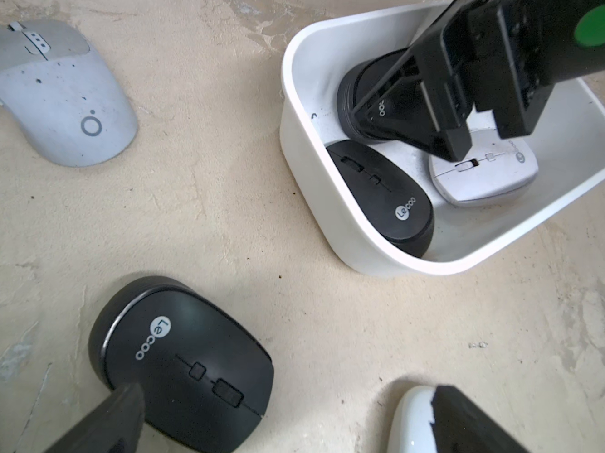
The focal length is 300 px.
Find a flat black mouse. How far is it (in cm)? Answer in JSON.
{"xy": [383, 203], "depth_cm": 19.5}
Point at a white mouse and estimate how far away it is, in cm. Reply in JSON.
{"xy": [486, 175], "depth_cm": 23.3}
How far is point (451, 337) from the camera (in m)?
0.210
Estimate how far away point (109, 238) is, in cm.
18.1
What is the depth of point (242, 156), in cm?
22.0
